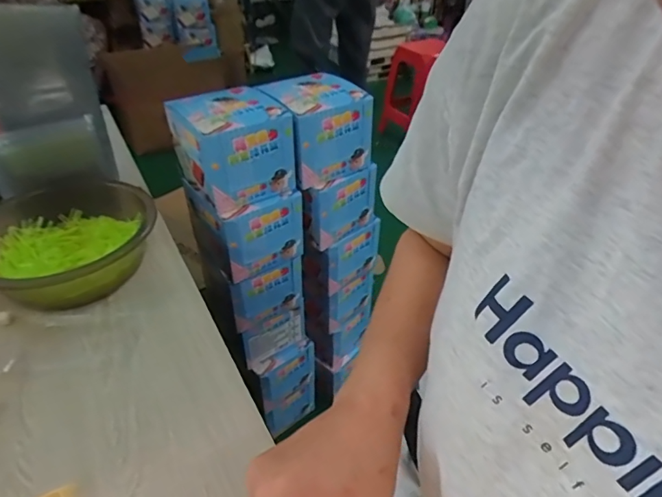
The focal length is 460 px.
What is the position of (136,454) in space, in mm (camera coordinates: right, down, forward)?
(-179, 189, 419)

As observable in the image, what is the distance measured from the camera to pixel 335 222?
2.804 feet

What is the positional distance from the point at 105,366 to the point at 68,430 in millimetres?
74

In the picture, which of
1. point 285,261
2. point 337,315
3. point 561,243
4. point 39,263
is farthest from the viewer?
point 337,315

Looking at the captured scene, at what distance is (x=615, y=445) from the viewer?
0.537ft

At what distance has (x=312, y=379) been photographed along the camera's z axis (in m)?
1.092

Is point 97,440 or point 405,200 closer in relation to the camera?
point 405,200

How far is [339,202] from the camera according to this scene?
2.760ft

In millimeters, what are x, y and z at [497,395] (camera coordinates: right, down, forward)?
(72, 63, 197)

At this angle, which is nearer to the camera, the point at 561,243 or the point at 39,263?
the point at 561,243

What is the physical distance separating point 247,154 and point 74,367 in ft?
1.210

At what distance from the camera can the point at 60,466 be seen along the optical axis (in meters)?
0.411

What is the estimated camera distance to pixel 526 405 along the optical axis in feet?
0.627

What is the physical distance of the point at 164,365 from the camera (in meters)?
0.495

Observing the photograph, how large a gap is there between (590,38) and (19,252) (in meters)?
0.675

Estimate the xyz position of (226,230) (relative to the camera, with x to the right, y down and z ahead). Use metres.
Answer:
(-0.166, -0.028, 0.726)

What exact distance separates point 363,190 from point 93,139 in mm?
469

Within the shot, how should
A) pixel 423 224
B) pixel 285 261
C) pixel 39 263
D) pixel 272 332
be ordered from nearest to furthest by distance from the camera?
pixel 423 224
pixel 39 263
pixel 285 261
pixel 272 332

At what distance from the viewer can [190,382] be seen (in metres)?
0.478

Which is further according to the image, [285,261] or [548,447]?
[285,261]

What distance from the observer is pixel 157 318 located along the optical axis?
54.1 centimetres

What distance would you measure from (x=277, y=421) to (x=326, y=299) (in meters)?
0.331

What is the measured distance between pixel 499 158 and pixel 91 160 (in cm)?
73.6
